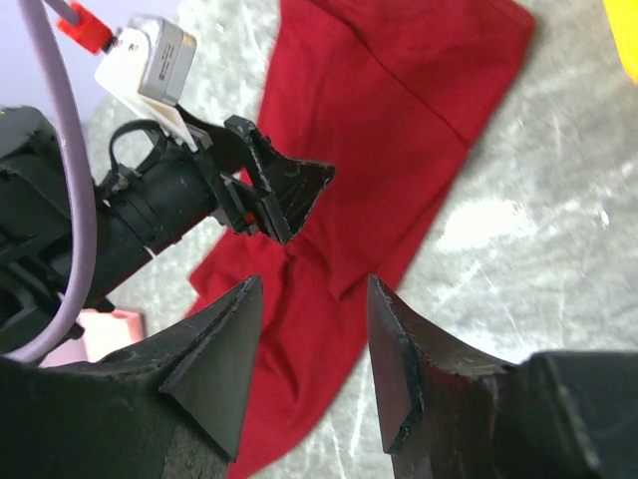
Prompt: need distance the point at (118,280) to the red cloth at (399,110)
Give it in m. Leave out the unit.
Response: 0.251

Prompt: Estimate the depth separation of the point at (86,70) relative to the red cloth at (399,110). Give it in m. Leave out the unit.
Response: 0.348

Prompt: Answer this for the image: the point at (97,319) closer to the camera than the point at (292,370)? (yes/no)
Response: no

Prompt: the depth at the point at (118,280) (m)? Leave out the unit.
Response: 0.252

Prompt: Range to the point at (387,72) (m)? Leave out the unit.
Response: 0.339

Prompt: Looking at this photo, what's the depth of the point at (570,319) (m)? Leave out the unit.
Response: 0.253

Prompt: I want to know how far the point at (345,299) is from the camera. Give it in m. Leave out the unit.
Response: 0.369

